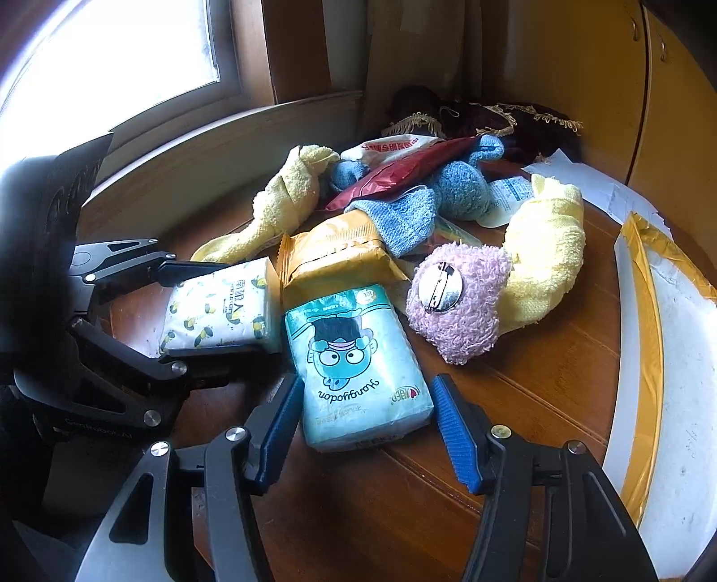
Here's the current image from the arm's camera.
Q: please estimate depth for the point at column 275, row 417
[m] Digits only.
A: 0.086
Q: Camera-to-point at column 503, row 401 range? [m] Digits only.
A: 0.118
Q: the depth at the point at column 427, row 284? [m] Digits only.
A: 0.127
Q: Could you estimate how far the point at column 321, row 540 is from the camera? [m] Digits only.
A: 0.082
